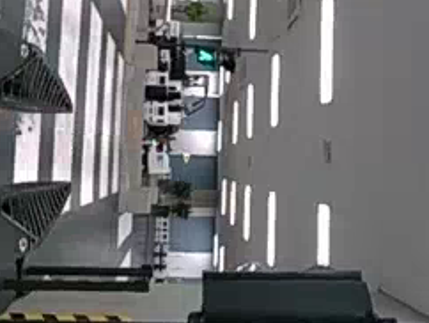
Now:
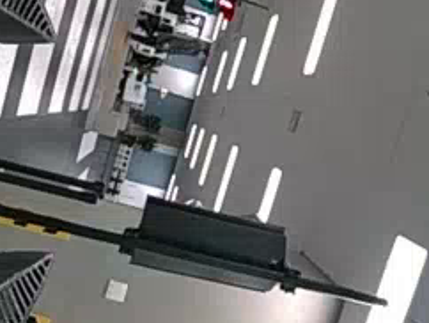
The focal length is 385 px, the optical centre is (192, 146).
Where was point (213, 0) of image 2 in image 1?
[213, 58]
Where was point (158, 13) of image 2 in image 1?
[163, 83]
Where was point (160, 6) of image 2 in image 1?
[163, 76]
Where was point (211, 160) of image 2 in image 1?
[251, 212]
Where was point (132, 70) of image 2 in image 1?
[150, 143]
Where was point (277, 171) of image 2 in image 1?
[323, 207]
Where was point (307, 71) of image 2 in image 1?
[324, 100]
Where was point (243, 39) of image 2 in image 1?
[250, 86]
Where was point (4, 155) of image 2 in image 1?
[46, 259]
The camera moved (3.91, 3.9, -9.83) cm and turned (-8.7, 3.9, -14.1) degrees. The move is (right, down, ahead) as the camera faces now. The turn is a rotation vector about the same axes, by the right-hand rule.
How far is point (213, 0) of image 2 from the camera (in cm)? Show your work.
Same point in image 1: (213, 58)
Lens distortion: small
With the camera's turn undone = (213, 58) rotated by (8.7, -3.9, 14.1) degrees = (216, 0)
Parallax in x = 216 − 213 = 3 px, too small to triangulate
Estimated depth ≈ 740.7 cm
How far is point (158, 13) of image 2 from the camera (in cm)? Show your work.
Same point in image 1: (163, 83)
Lens distortion: small
With the camera's turn undone = (163, 83) rotated by (8.7, -3.9, 14.1) degrees = (159, 12)
Parallax in x = 159 − 158 = 1 px, too small to triangulate
Estimated depth ≈ 710.7 cm
